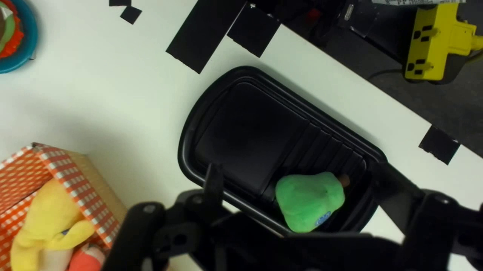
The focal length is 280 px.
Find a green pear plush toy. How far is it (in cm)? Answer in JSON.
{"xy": [309, 194], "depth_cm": 31.6}
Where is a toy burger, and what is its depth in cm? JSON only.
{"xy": [17, 20], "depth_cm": 31.6}
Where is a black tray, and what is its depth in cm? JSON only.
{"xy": [255, 130], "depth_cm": 36.0}
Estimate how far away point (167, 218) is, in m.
0.11
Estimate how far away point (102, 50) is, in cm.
34.3
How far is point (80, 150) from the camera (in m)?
0.35
